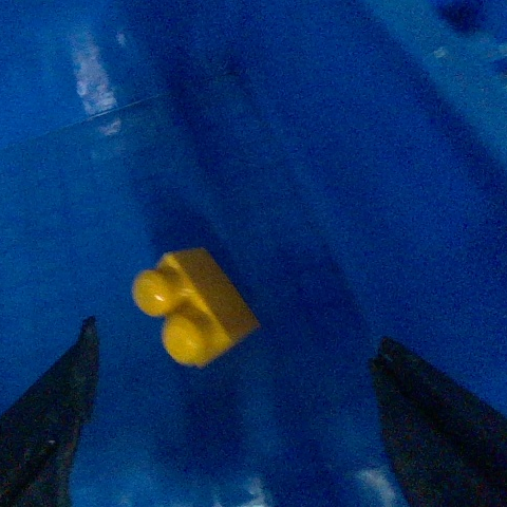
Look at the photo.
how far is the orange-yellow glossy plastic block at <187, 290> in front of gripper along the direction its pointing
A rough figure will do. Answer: 0.15 m
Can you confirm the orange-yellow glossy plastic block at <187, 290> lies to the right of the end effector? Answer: nope
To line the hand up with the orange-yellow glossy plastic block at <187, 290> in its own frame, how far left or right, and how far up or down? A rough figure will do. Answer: left by 0.01 m, then down by 0.08 m
